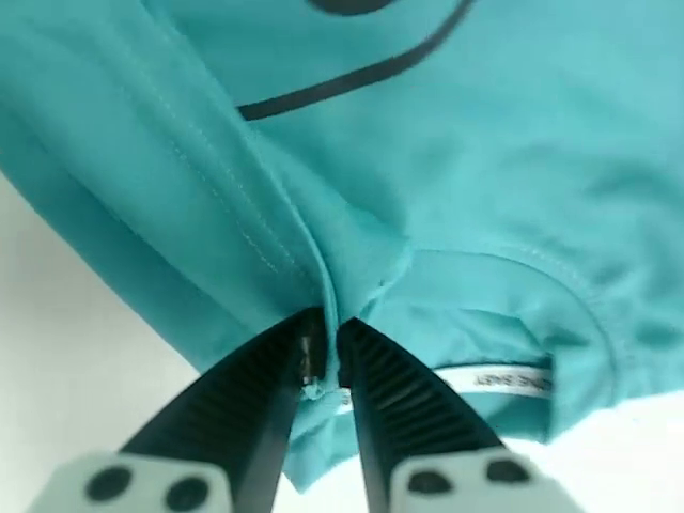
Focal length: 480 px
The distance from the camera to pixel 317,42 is 0.127 metres.
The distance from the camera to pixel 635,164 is 0.139 metres.
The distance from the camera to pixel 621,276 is 0.148 metres.
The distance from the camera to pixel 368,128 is 0.134 metres.
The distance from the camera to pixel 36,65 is 0.125 metres.
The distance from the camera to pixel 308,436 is 0.154 metres.
